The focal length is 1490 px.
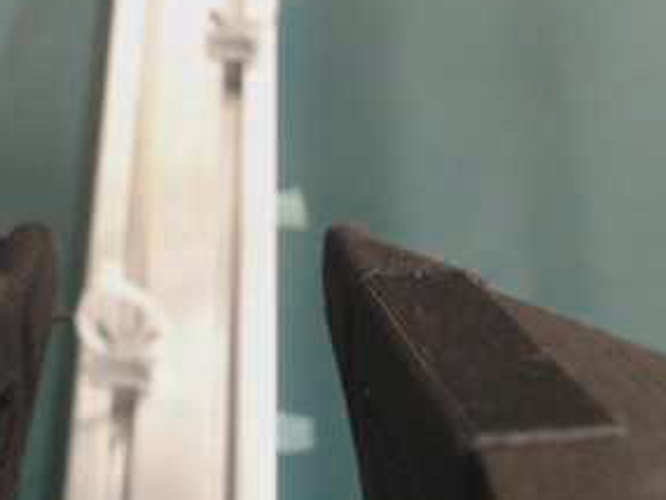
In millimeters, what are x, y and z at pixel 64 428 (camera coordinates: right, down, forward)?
(-84, 56, 462)

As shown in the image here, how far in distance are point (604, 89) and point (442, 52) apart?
2.47 inches

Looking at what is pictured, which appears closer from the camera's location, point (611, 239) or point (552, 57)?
point (611, 239)

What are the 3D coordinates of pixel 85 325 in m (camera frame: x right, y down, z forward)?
(-0.072, 0.022, 0.431)

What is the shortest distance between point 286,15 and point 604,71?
125mm

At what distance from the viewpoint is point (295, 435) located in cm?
46.8

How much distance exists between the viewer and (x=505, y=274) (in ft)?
1.690

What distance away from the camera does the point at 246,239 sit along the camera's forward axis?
1.641 feet

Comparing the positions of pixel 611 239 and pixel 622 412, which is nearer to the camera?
pixel 622 412

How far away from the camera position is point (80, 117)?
54.5 centimetres

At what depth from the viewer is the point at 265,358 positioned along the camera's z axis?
1.542ft

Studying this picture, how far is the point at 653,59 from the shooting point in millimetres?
586

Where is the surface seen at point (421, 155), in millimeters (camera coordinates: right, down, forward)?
(32, -35, 546)

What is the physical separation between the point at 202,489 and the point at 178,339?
55 mm

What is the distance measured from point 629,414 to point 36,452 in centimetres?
38.3

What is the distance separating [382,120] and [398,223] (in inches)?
1.94

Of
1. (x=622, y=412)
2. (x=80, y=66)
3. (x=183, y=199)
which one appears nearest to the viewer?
(x=622, y=412)

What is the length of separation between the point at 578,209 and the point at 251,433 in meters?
0.156

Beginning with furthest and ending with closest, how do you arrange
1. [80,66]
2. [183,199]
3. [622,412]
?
[80,66]
[183,199]
[622,412]

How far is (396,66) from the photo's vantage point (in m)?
0.573

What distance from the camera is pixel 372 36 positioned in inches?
22.92

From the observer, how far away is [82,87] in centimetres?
55.4

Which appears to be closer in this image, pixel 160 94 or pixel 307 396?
pixel 307 396
